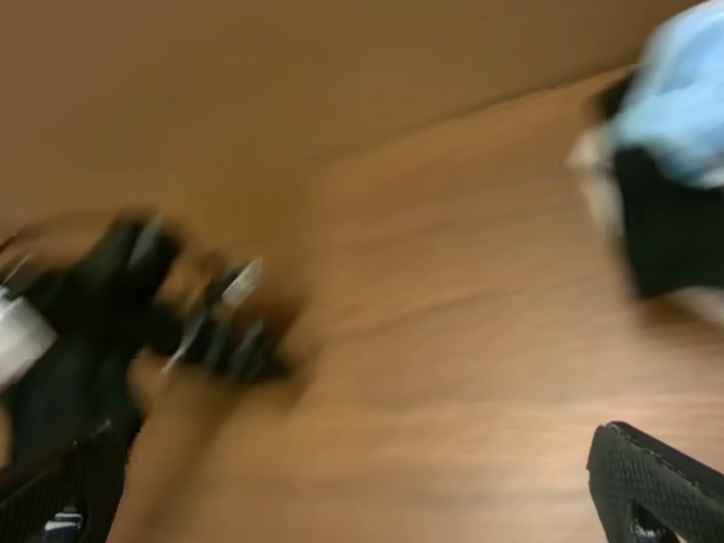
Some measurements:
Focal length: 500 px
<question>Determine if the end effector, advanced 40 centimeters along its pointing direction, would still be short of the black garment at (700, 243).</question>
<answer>no</answer>
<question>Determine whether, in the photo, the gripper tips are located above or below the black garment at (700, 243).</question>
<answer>below</answer>
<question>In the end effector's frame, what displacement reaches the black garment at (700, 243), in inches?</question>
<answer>right by 9.7 inches, down by 2.4 inches, forward by 10.2 inches</answer>
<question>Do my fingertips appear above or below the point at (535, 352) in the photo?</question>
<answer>below</answer>
